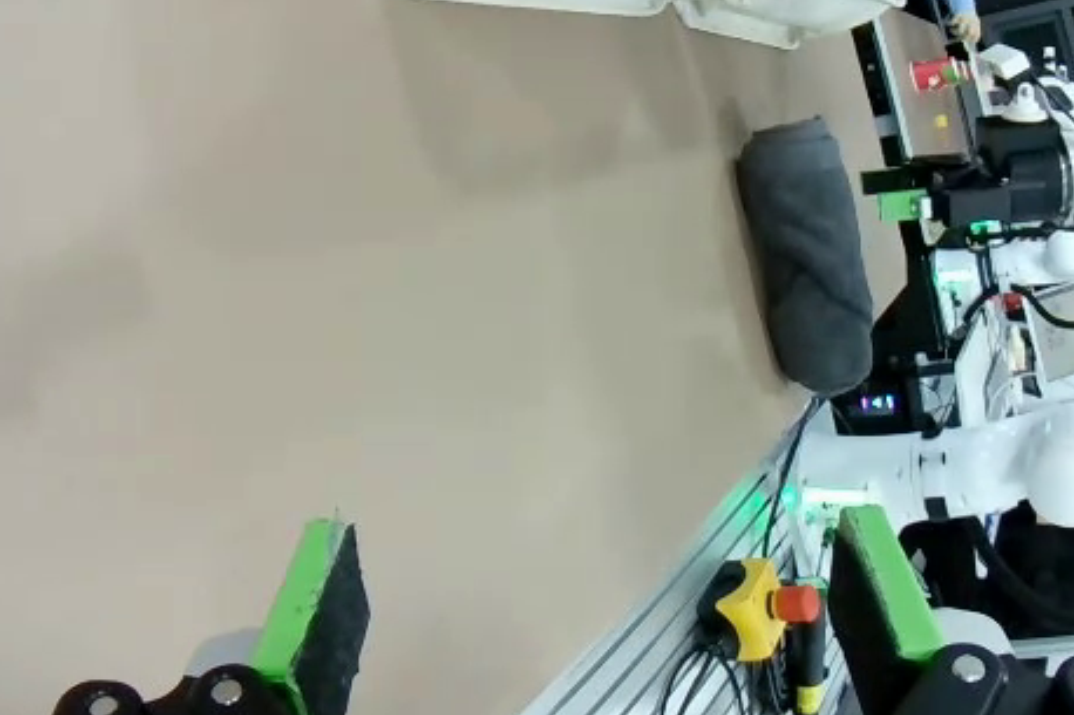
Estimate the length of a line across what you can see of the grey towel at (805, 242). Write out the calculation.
Real size ≈ 21.2 cm
Opposite edges: (781, 124), (836, 395)
Size in pixels = √((836 − 781)² + (395 − 124)²) = 277 px
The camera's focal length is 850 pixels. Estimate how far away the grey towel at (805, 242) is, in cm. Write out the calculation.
Distance = focal length × real size ÷ size in pixels = 850 × 21.2 ÷ 277 = 65.1 cm
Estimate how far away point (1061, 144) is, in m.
0.613
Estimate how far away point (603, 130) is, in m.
0.485
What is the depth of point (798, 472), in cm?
99.9
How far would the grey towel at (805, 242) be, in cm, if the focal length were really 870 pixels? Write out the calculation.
Distance = focal length × real size ÷ size in pixels = 870 × 21.2 ÷ 277 = 66.6 cm
